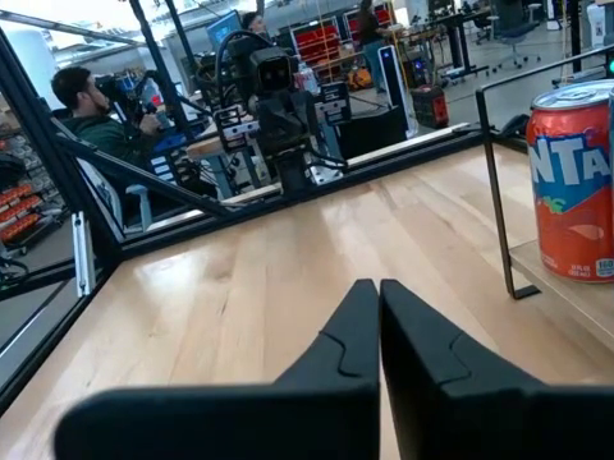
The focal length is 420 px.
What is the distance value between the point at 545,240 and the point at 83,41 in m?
4.071

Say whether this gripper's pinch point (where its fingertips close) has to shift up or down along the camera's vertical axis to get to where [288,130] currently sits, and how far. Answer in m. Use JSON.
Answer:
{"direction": "up", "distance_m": 0.144}

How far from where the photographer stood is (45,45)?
334.2cm

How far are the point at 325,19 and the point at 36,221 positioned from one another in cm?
343.8

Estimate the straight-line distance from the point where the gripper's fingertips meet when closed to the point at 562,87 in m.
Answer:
0.238

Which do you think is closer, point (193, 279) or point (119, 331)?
point (119, 331)

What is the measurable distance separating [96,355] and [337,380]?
500 mm

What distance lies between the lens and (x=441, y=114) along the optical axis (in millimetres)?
3505

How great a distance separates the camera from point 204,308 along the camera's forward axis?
1.634 feet

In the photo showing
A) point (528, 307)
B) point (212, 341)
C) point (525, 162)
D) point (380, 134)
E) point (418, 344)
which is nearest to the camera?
point (418, 344)

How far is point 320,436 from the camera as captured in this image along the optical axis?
0.035 m

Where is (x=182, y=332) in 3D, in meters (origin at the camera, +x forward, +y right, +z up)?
(0.462, -0.136, -0.113)

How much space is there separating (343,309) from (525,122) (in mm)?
713

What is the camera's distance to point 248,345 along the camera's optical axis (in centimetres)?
40.1

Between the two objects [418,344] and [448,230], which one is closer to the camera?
[418,344]

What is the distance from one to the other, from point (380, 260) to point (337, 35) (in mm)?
3750

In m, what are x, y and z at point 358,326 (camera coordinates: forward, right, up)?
(0.075, 0.010, -0.018)

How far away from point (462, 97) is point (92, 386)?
12.710 ft

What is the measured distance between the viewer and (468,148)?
719mm

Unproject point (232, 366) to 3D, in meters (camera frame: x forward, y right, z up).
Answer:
(0.380, -0.067, -0.124)

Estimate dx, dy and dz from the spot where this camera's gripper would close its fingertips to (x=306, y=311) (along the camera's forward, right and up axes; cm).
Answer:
(31.4, -1.8, -6.5)

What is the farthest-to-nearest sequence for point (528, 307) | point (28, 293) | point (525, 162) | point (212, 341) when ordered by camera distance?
point (28, 293) > point (525, 162) > point (212, 341) > point (528, 307)

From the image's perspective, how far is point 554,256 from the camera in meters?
0.266

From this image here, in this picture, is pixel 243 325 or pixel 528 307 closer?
pixel 528 307

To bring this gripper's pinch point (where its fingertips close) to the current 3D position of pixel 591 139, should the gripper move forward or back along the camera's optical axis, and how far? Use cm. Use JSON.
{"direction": "forward", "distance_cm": 10.9}

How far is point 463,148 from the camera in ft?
2.395

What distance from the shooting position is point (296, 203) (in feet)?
2.453
